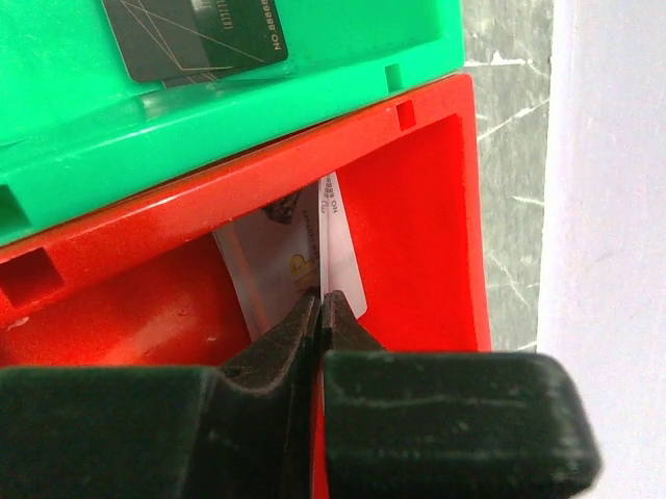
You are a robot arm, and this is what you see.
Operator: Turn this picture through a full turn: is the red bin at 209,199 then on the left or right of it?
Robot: Left
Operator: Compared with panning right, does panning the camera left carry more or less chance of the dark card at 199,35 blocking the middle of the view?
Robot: More
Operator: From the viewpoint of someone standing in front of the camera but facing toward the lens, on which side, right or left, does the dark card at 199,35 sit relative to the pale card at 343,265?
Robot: Right
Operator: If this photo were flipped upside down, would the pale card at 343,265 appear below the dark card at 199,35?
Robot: No
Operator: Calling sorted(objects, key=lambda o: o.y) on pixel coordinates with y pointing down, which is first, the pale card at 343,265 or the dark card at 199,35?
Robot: The dark card
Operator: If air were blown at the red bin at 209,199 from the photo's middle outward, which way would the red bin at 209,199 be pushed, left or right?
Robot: Left
